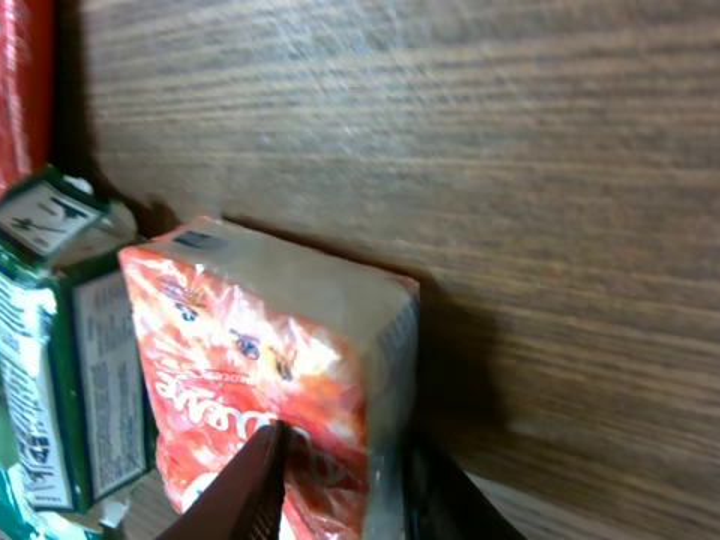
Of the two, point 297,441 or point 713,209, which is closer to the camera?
point 713,209

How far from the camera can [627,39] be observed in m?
0.061

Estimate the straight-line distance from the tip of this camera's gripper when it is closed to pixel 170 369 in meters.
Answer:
0.040

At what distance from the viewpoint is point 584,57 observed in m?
0.063

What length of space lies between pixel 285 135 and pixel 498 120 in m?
0.040

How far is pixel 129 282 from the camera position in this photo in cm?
10.0

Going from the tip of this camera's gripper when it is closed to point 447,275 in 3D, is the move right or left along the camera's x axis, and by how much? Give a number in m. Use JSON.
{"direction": "right", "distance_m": 0.018}

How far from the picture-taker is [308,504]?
0.090m

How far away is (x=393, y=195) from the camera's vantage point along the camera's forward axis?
0.277ft

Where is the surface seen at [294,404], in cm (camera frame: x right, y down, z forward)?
(-1.1, 2.3, 8.3)

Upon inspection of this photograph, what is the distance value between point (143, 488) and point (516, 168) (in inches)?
7.03

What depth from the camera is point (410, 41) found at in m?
0.074

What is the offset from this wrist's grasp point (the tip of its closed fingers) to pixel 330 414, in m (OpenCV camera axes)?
(-0.001, -0.011, -0.016)

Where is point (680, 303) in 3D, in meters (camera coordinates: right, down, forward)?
(0.044, 0.005, 0.067)

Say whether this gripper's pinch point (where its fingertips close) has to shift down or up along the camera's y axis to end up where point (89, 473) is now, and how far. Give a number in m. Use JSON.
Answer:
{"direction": "down", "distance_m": 0.026}

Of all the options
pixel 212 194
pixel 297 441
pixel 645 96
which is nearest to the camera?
pixel 645 96

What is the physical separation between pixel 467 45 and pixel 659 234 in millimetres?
37

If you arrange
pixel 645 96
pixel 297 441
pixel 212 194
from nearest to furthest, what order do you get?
pixel 645 96, pixel 297 441, pixel 212 194

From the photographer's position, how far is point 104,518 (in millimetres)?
157

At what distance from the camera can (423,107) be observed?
0.076m

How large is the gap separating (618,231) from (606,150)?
0.011 metres

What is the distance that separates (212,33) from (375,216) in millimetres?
48

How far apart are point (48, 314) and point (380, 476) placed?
82 mm

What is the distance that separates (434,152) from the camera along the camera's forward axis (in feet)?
0.256

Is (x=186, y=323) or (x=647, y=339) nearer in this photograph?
(x=647, y=339)

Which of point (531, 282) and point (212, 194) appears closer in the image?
point (531, 282)

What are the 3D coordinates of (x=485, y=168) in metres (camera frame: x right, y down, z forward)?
(0.019, -0.015, 0.075)
